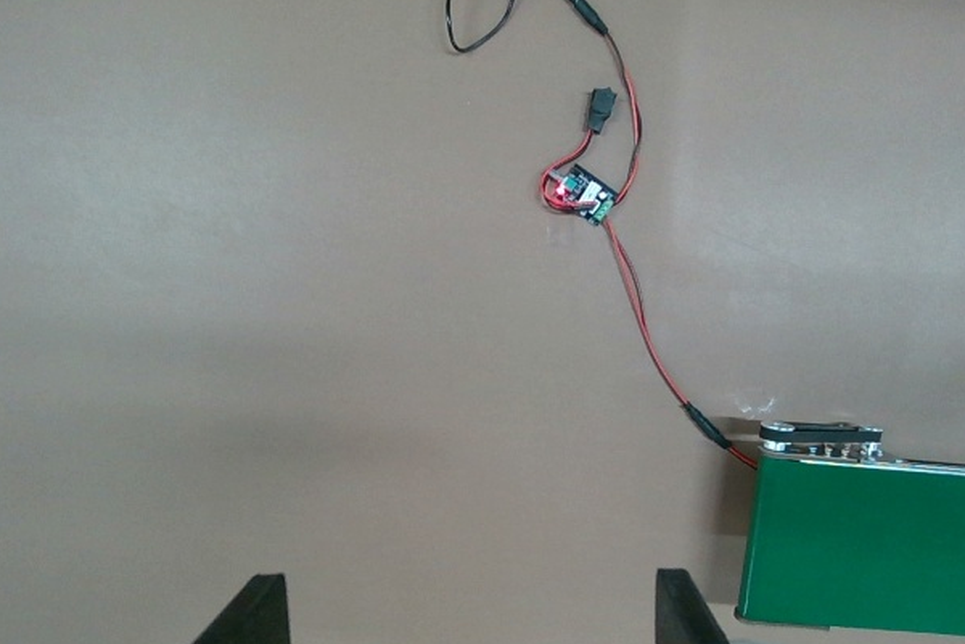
Question: So is the small circuit board seen at x=583, y=190 left of the fingers, or right of them?
Answer: Relative to the end effector, the small circuit board seen at x=583, y=190 falls on the right.

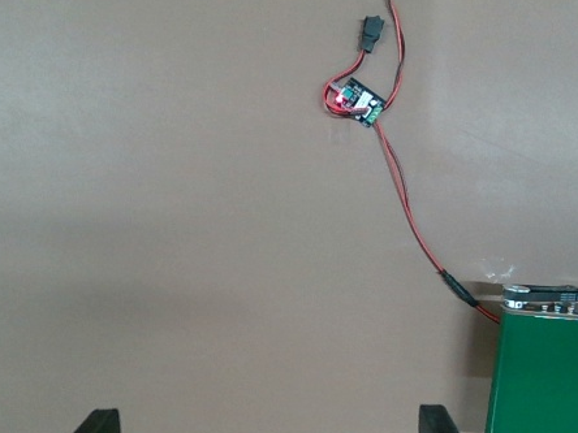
Question: So is the small circuit board seen at x=354, y=98 left of the fingers, or right of them?
Answer: Relative to the end effector, the small circuit board seen at x=354, y=98 falls on the right.

